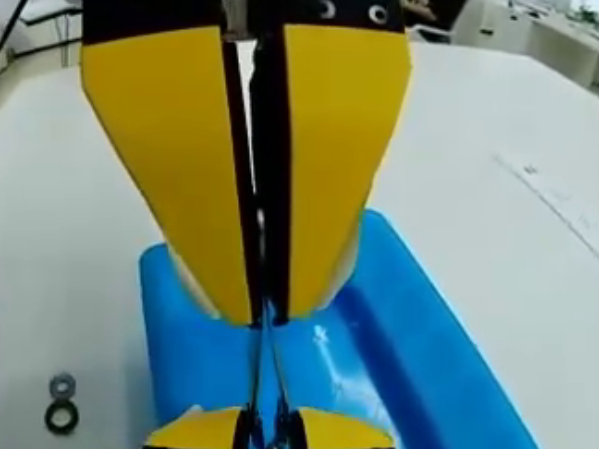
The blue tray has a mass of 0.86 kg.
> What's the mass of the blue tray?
The blue tray has a mass of 0.86 kg.
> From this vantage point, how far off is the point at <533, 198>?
32.0 cm.
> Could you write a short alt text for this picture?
A gripper with yellow fingers hovers over a blue tray on a white table.
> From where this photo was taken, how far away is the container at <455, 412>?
14.2 cm.
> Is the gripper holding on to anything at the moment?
I can't say for certain, but there's something pale partly hidden behind the yellow fingers.
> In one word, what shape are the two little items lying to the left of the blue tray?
Round
